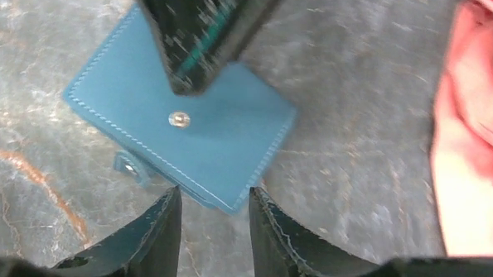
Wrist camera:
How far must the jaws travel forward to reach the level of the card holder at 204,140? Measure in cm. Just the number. 4.0
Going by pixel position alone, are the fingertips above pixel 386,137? no
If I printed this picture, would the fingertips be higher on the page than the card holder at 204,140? no
